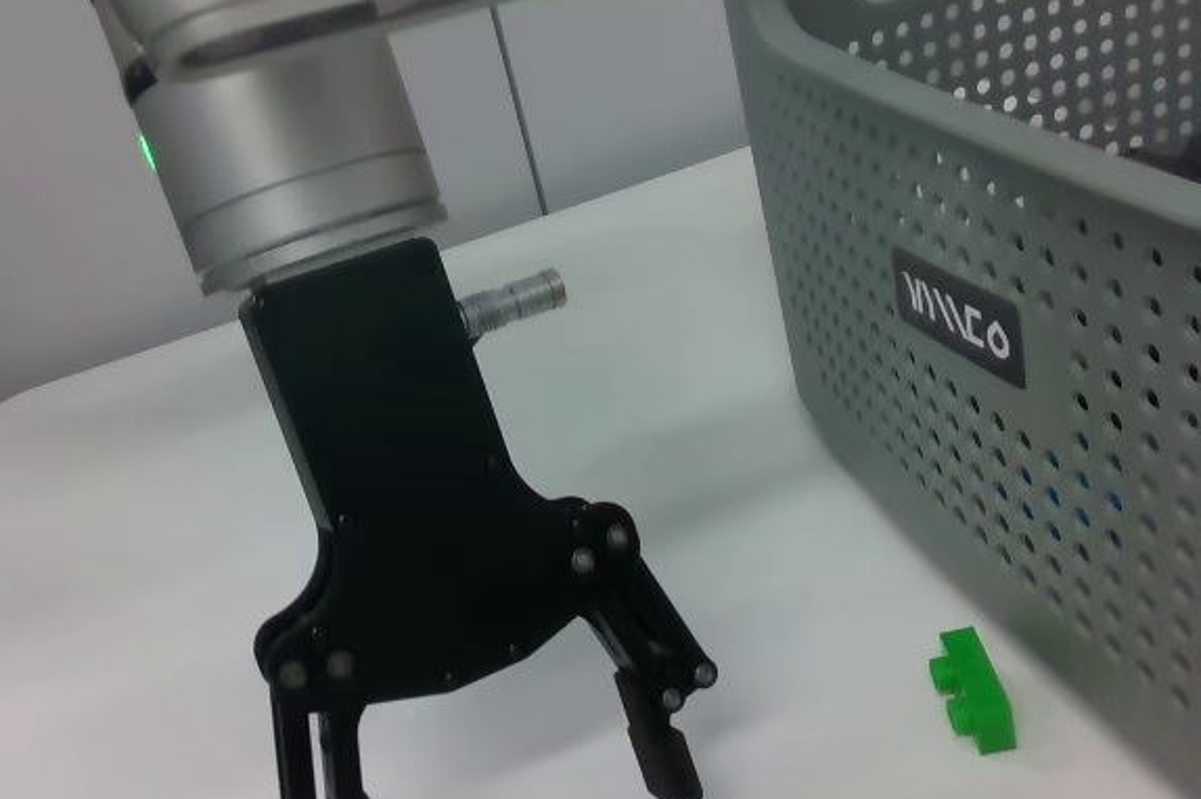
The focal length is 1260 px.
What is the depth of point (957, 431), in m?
0.327
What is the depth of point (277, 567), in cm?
47.3
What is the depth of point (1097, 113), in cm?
48.7
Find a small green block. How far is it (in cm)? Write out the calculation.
Location: (961, 672)
Opposite edges: (947, 632), (996, 752)
Apparent size = sqrt((996 - 947)^2 + (752 - 632)^2) = 130 px
True size: about 3.3 cm
Distance = focal length * true size / apparent size = 1260 * 3.3 / 130 = 32.0 cm
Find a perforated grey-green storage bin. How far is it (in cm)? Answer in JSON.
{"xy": [988, 272], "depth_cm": 28.5}
